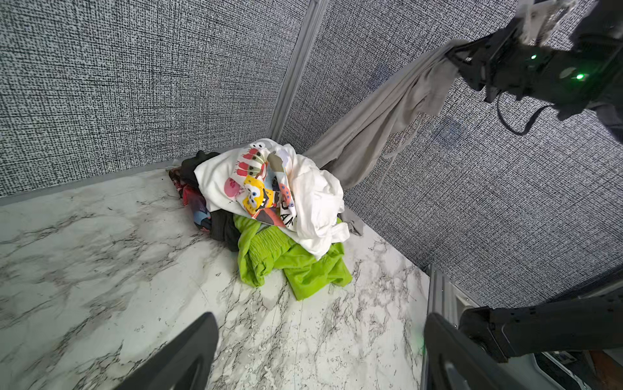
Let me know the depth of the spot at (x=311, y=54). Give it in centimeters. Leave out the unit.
69.6
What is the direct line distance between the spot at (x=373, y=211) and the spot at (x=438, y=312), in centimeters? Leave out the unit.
33.5
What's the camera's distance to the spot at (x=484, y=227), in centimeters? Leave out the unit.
63.7
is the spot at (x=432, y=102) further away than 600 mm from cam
no
